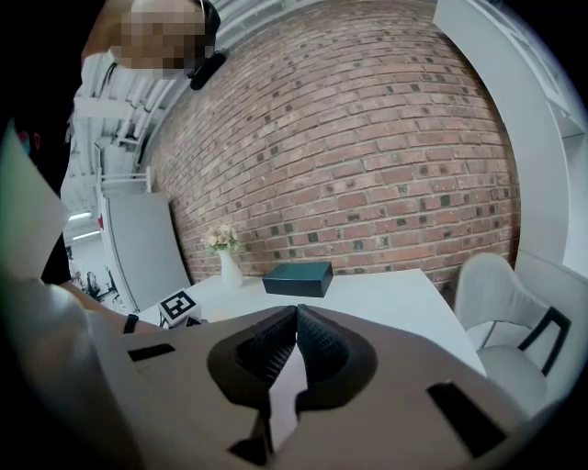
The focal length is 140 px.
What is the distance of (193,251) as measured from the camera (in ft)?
3.39

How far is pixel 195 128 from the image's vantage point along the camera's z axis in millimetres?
759

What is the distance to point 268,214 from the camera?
657 millimetres

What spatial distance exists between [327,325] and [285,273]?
482mm

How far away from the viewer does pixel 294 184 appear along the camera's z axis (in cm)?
57.7

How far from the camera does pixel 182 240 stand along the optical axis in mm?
1083

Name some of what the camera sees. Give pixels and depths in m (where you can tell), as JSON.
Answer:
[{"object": "dark teal box", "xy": [297, 279], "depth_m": 0.460}, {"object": "white chair", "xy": [506, 302]}]

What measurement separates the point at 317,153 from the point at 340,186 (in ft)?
0.55

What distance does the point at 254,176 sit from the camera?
0.64 metres

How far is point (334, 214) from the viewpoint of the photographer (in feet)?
1.77

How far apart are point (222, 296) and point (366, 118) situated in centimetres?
98.6

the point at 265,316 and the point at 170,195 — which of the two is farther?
the point at 170,195

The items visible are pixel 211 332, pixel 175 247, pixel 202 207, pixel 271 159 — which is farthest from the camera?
pixel 175 247

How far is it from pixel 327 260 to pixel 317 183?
0.33 m

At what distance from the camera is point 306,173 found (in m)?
0.55

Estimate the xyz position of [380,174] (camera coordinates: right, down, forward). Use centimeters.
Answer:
(31.3, -22.2, 44.3)

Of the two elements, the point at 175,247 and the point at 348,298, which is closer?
the point at 348,298

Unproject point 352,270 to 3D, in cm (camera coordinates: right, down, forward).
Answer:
(23.9, 15.1, 55.7)
